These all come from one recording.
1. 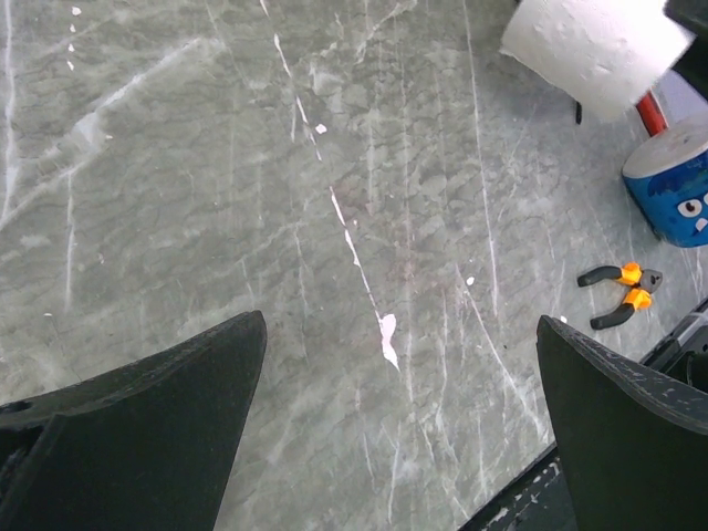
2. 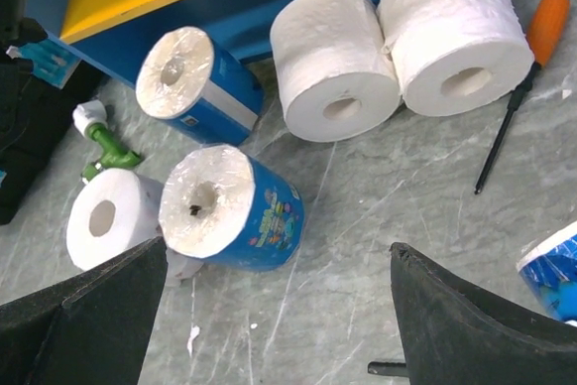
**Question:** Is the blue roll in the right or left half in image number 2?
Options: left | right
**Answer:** left

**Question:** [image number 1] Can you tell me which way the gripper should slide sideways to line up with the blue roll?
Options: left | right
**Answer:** right

